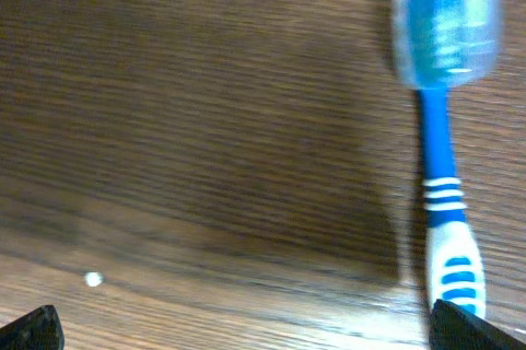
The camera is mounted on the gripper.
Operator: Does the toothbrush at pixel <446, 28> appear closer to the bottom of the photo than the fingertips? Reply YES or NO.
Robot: NO
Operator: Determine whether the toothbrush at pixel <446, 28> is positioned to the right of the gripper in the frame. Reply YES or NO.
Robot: YES
